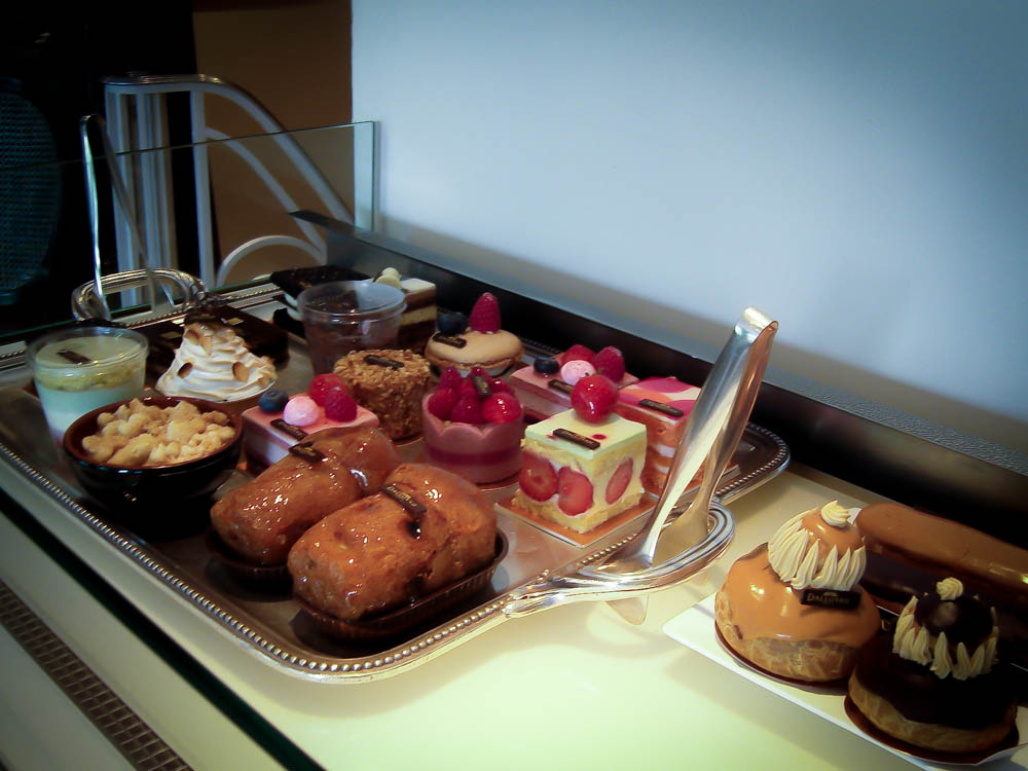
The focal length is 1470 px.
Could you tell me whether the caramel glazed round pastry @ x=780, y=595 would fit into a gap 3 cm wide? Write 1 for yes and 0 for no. 0
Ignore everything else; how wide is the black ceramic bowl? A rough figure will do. 8 cm
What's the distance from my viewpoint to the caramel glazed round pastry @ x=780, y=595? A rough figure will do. 68 cm
